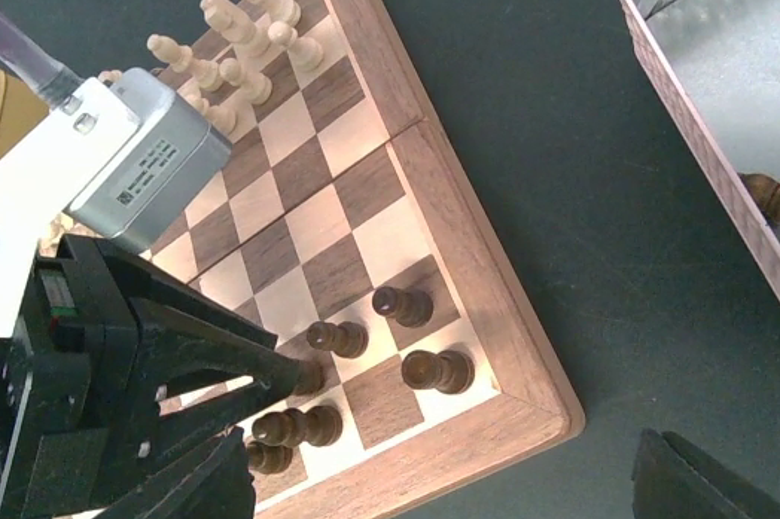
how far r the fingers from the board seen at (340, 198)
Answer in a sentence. The separation between the fingertips and the board measures 187 millimeters.
